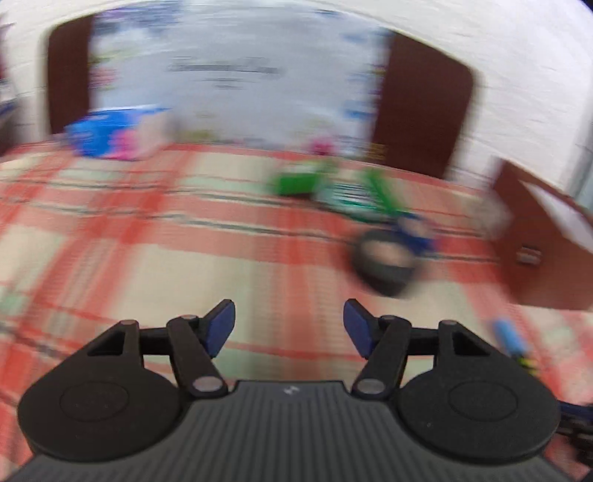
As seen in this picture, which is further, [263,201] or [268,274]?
[263,201]

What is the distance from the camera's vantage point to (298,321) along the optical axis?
0.635 ft

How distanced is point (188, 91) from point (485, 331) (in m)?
0.512

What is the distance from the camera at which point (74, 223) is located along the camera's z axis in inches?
8.86

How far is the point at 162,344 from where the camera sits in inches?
3.35

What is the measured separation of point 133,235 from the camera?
229mm

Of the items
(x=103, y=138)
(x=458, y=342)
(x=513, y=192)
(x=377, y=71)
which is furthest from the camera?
(x=377, y=71)

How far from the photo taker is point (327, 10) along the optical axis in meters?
0.316

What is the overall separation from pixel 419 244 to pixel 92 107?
1.876ft

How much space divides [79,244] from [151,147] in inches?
8.66

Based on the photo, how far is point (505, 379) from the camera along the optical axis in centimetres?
4.9

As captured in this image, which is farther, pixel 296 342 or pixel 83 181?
pixel 83 181

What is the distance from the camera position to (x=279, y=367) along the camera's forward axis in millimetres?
162

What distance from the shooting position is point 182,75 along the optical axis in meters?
0.363

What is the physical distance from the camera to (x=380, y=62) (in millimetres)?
363

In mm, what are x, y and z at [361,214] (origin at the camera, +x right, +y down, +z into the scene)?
(82, -29, 304)

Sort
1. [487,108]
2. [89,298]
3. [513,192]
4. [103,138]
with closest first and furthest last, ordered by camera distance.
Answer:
[89,298] → [513,192] → [103,138] → [487,108]

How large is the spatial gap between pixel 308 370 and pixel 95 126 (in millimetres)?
414

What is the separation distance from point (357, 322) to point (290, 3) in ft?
1.459

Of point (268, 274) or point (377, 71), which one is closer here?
point (268, 274)

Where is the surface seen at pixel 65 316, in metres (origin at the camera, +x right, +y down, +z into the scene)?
(-0.164, 0.056, 0.149)

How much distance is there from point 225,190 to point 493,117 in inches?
22.21

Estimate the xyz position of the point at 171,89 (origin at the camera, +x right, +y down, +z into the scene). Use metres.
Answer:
(-0.191, -0.247, 0.374)
